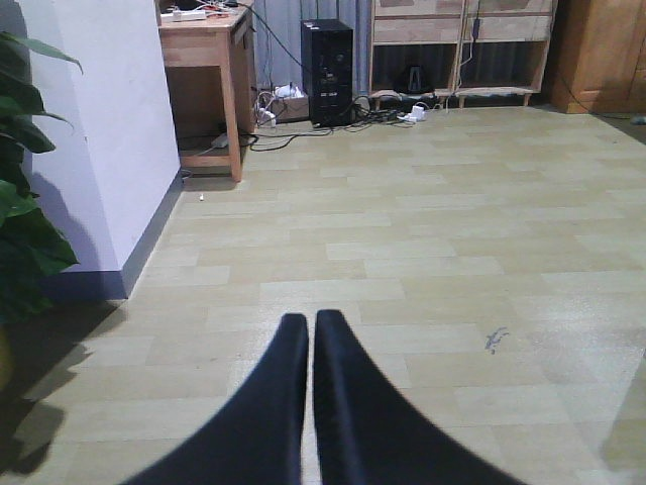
[request] Is the spot at column 172, row 33 nearer to the point the photo was taken from than the spot at column 470, row 399?
[reply] Nope
[request] How far away from the viewer does the spot at column 517, row 402 sit in m?
[reply] 1.26
[request] the depth at the spot at column 124, row 201 in m?
[reply] 1.40
[request] How far is the spot at column 182, row 215 from the spot at column 124, row 201 in m?
[reply] 0.49
[request] depth from camera for the spot at column 182, row 215
I need it in m.
[reply] 1.88
[request] From the camera's point of view, which is nearer: the spot at column 504, row 462 or the spot at column 398, row 131?
[reply] spot at column 504, row 462
[request] Judging from the image, how far is the spot at column 398, row 131 from the spot at column 504, row 462 in m?
[reply] 2.32
[request] What's the spatial distance between the spot at column 172, row 33 and the spot at column 517, row 402 in m?
[reply] 1.67
